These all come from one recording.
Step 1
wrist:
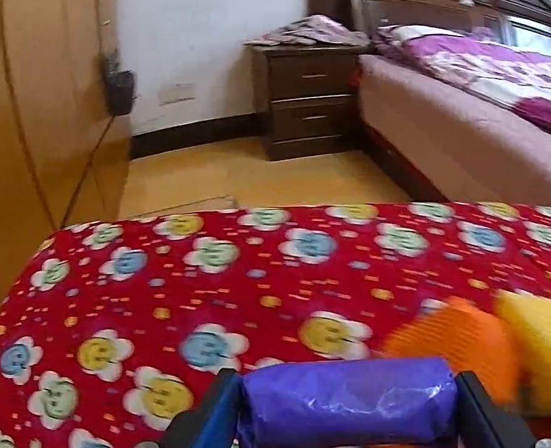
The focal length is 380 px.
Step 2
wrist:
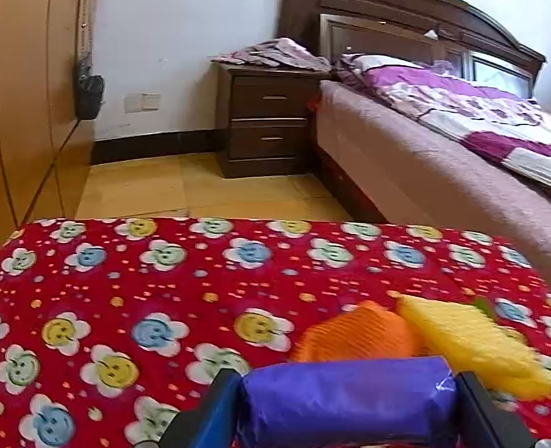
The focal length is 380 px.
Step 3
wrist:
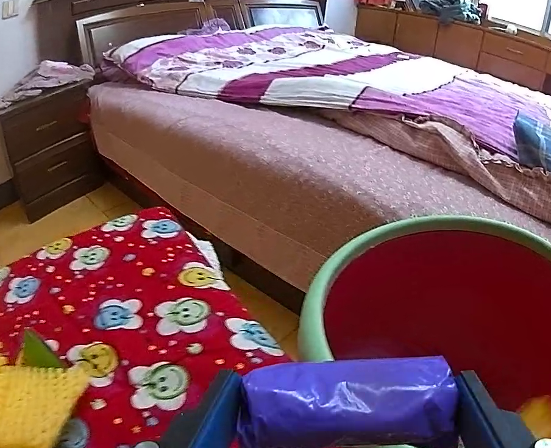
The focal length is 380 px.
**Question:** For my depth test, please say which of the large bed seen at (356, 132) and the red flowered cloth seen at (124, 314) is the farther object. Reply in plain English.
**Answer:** Between the large bed seen at (356, 132) and the red flowered cloth seen at (124, 314), the greater distance from the camera belongs to the large bed.

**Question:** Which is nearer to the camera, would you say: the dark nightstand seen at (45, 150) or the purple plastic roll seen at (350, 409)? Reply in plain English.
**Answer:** Between the dark nightstand seen at (45, 150) and the purple plastic roll seen at (350, 409), the one that comes first in depth is the purple plastic roll.

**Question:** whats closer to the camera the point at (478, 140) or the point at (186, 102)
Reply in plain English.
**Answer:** Looking at the point at (478, 140) and the point at (186, 102), the camera sits closer to the point at (478, 140).

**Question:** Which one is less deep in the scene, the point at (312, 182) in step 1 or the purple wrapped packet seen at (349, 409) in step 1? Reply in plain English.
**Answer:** Of the point at (312, 182) in step 1 and the purple wrapped packet seen at (349, 409) in step 1, the camera is closer to the purple wrapped packet seen at (349, 409) in step 1.

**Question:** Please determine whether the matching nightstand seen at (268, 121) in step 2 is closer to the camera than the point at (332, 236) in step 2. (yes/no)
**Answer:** No.

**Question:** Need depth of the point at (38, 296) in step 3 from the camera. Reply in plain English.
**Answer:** The point at (38, 296) in step 3 has a depth from the camera of 271 millimetres.

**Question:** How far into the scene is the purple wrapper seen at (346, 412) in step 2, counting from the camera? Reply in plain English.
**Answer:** Relative to the camera, the purple wrapper seen at (346, 412) in step 2 sits at a depth of 92 millimetres.

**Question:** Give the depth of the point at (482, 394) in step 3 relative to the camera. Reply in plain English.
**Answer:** The range from the camera to the point at (482, 394) in step 3 is 83 millimetres.

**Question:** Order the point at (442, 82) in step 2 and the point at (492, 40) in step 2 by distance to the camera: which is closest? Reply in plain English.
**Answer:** Looking at the point at (442, 82) in step 2 and the point at (492, 40) in step 2, what sits nearer the lens is the point at (442, 82) in step 2.

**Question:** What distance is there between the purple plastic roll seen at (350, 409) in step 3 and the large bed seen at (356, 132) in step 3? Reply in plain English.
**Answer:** Measured point to point, the purple plastic roll seen at (350, 409) in step 3 and the large bed seen at (356, 132) in step 3 are 834 millimetres apart.

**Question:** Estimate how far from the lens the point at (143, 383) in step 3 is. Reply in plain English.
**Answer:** Looking through the camera, the point at (143, 383) in step 3 is about 205 millimetres away.

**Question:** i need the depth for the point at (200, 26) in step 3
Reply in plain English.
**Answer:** The point at (200, 26) in step 3 sits 1878 millimetres from the camera.

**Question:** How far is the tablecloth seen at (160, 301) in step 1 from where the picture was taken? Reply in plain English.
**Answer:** As far as I can tell, the tablecloth seen at (160, 301) in step 1 is 246 millimetres from the camera.

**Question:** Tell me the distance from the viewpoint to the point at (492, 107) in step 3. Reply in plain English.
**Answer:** The point at (492, 107) in step 3 is at a depth of 1012 millimetres.

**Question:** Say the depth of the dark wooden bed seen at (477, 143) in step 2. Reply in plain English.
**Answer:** From the lens, the dark wooden bed seen at (477, 143) in step 2 is about 1068 millimetres away.

